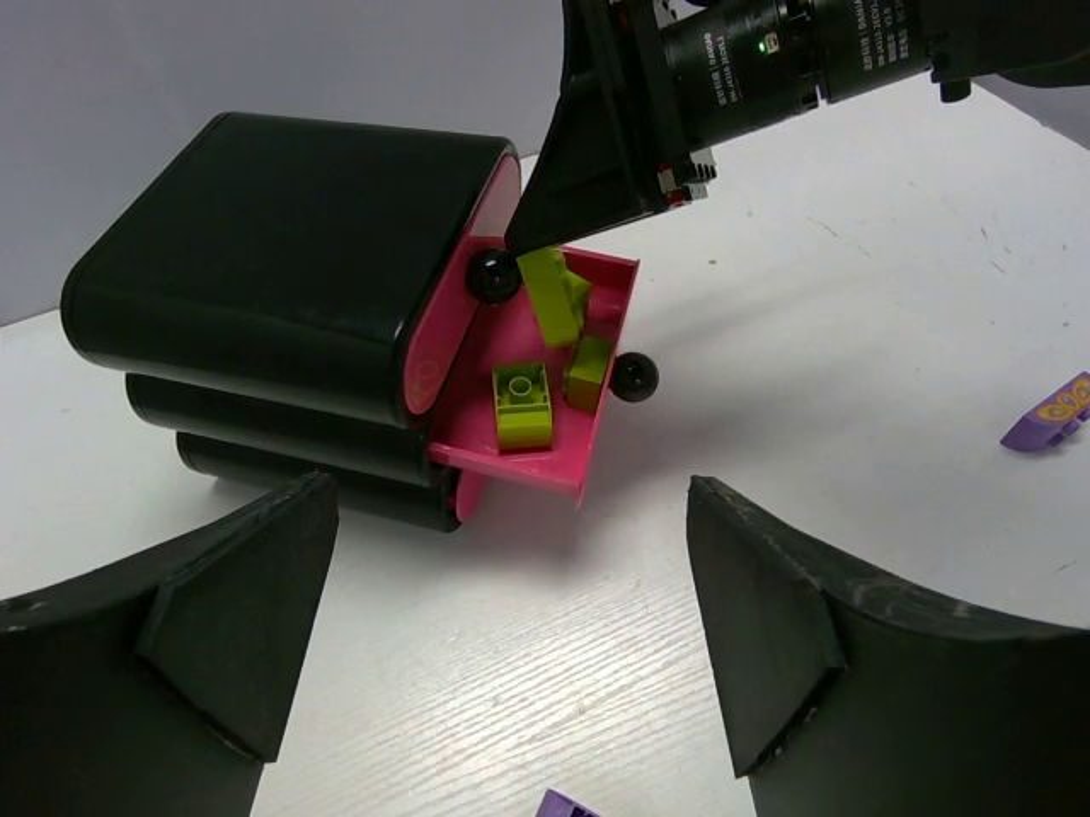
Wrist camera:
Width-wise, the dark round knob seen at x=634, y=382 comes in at 1 inch.
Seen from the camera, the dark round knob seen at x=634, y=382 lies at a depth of 15 inches.
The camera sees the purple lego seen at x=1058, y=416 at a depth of 16 inches.
